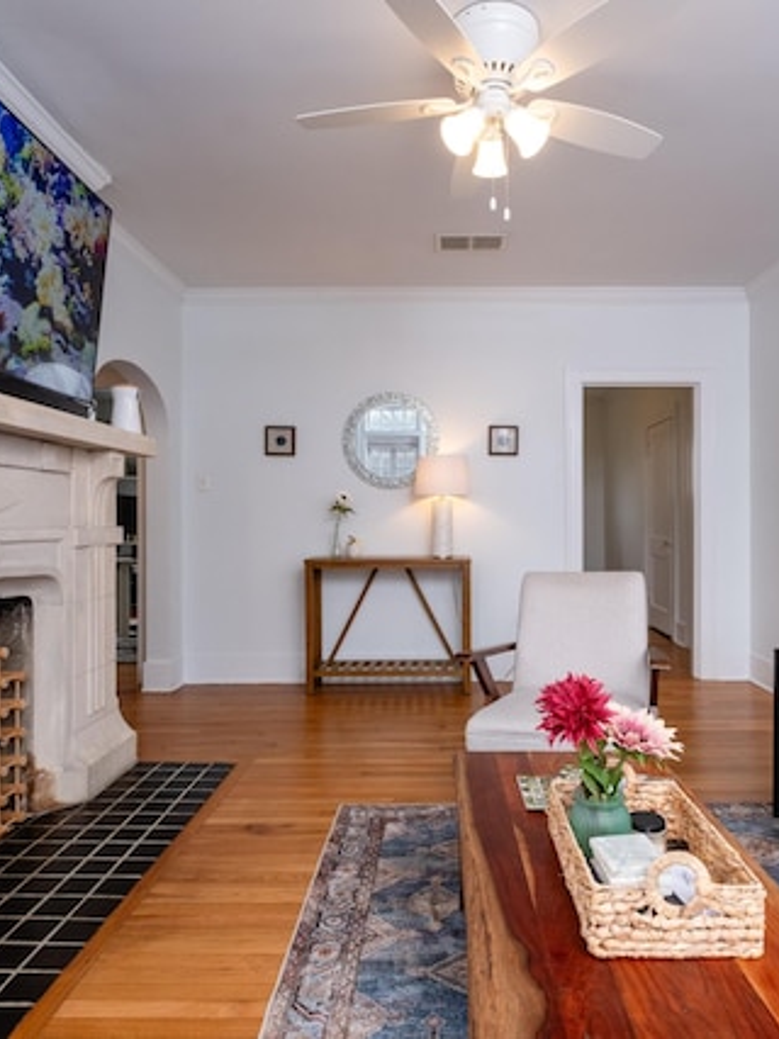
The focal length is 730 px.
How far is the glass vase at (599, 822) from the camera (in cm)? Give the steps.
Endpoints: (585, 789), (585, 857)
Actual size ≈ 13.3 cm
Size in the image = 857 − 789 = 68 px
Distance from the camera = focal length × actual size ÷ size in the image = 730 × 13.3 ÷ 68 = 142.8 cm
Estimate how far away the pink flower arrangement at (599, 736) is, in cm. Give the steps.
Endpoints: (541, 688), (618, 793)
Actual size ≈ 25.0 cm
Size in the image = √((618 − 541)² + (793 − 688)²) = 130 px
Distance from the camera = focal length × actual size ÷ size in the image = 730 × 25.0 ÷ 130 = 140.4 cm
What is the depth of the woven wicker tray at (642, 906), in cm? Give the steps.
Endpoints: (563, 883), (764, 883)
Actual size ≈ 30.9 cm
Size in the image = 764 − 563 = 201 px
Distance from the camera = focal length × actual size ÷ size in the image = 730 × 30.9 ÷ 201 = 112.2 cm
